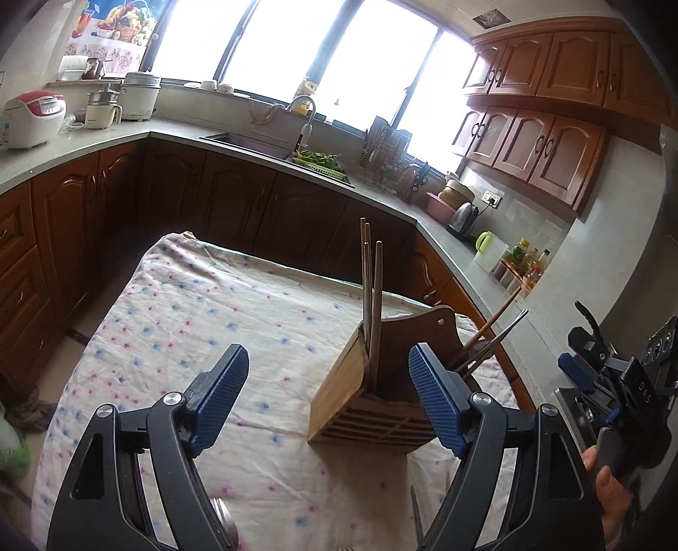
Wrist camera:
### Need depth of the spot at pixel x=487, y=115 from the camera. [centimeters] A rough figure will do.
117cm

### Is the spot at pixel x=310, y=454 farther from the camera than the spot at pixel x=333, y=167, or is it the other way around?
the spot at pixel x=333, y=167

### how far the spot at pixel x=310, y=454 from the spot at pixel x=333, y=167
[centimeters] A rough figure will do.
129cm

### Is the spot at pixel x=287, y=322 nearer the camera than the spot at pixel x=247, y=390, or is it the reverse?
the spot at pixel x=247, y=390

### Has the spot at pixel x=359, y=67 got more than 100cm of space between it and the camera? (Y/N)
Y

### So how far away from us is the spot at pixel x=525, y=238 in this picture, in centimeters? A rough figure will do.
111cm

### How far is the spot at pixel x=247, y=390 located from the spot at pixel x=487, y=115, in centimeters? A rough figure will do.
182cm

